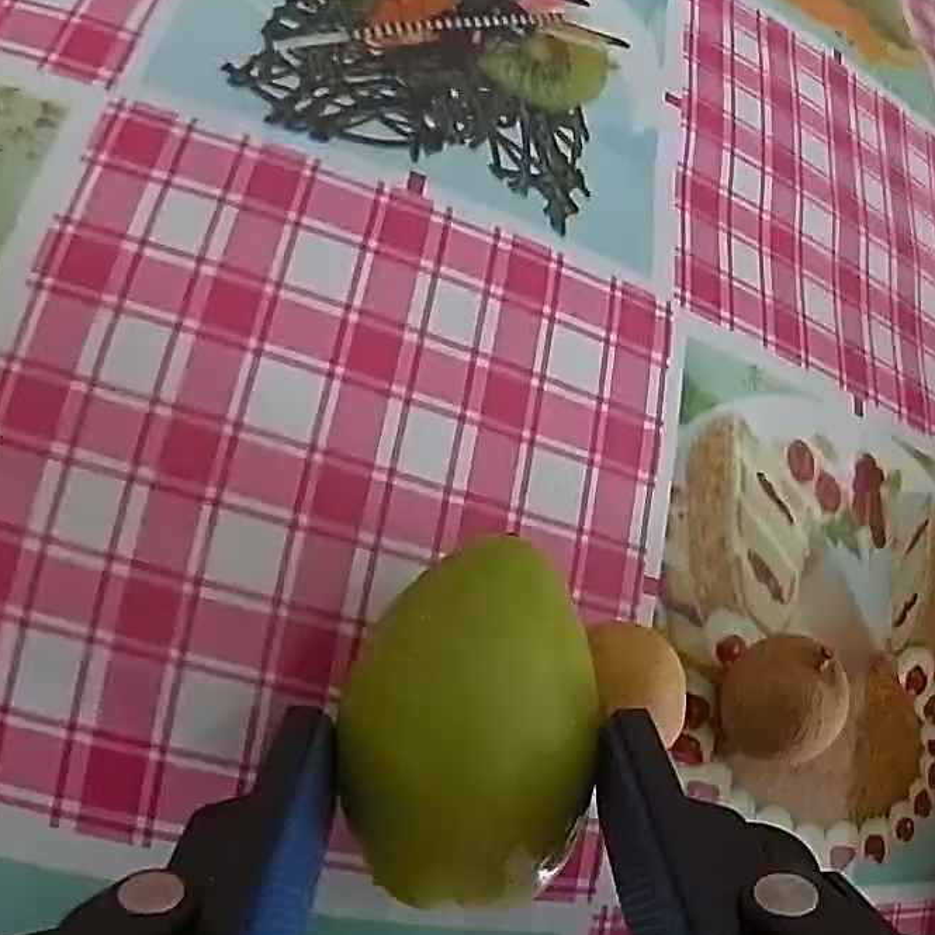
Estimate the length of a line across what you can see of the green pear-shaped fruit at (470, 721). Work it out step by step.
Actual size: about 5.4 cm
Edge pixels: (422, 908), (519, 537)
Size in pixels = sqrt((519 - 422)^2 + (908 - 537)^2) = 383 px
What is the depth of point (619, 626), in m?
0.141
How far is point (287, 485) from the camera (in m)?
0.138
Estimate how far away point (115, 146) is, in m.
0.136
